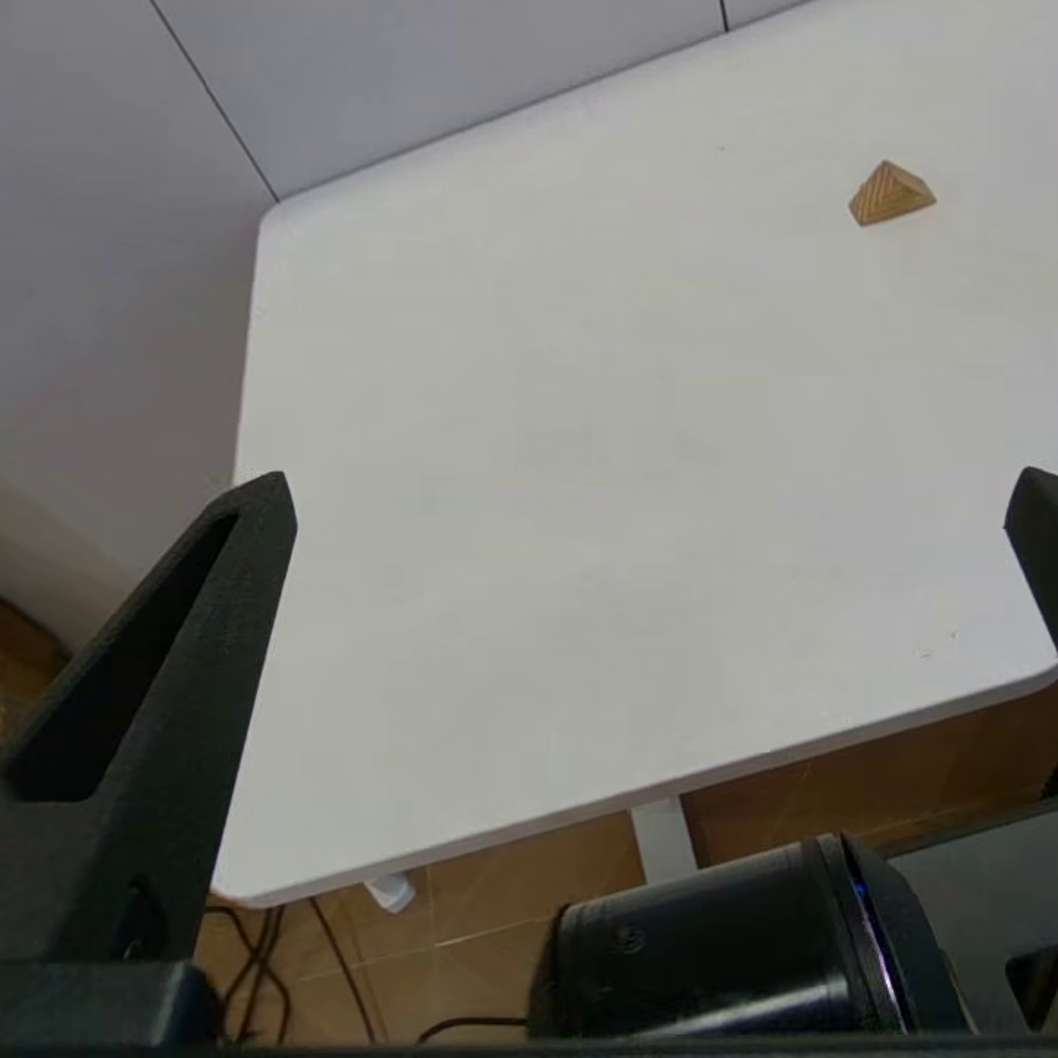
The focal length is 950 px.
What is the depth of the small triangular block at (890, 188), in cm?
54.7
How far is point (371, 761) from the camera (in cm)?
45.7
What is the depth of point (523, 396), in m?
0.576
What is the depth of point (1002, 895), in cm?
32.2
